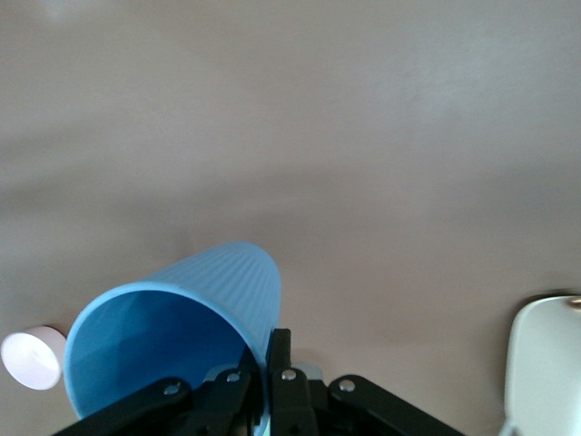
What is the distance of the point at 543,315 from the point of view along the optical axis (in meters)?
0.463

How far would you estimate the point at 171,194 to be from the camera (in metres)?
0.556

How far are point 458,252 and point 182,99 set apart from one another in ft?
1.495

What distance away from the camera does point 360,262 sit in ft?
1.732

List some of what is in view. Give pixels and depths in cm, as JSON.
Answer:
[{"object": "cup", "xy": [173, 327], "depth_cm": 19.2}]

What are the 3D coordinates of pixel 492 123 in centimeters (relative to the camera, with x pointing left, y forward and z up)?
(-25.7, 44.8, 12.4)

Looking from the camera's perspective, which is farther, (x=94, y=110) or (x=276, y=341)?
(x=94, y=110)

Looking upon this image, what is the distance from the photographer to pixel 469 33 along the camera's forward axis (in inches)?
16.83

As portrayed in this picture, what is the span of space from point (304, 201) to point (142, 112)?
279 mm

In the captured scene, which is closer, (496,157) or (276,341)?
(276,341)

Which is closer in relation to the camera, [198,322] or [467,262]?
[198,322]

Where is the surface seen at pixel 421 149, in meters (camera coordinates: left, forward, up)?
(-0.174, 0.472, 0.094)

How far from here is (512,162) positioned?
1.493 feet

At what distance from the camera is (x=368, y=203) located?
1.652 ft

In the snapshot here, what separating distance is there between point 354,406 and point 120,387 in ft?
0.361

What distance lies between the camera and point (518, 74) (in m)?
0.429

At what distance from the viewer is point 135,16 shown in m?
0.495

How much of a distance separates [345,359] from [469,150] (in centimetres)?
37.1
